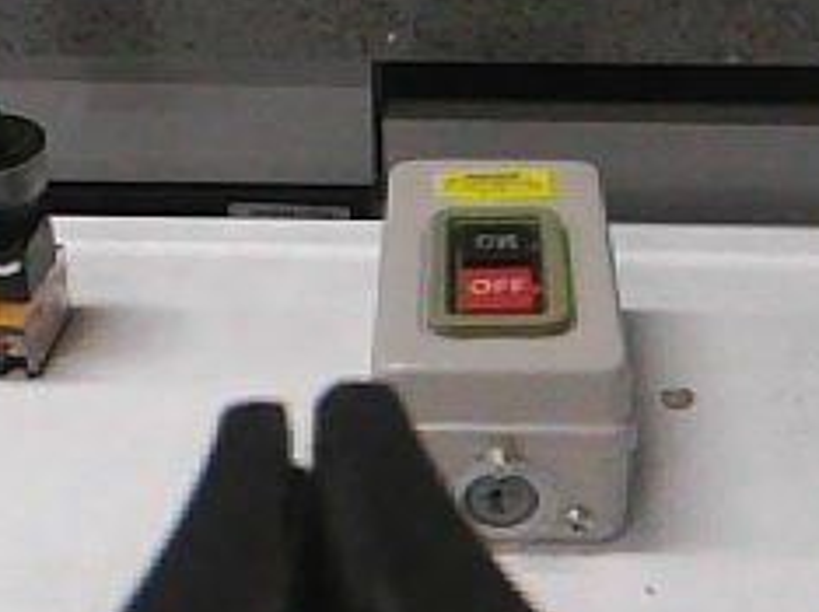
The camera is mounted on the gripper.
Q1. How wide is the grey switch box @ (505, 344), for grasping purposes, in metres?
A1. 0.056 m

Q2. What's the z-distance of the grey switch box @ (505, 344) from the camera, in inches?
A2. 15.2 in

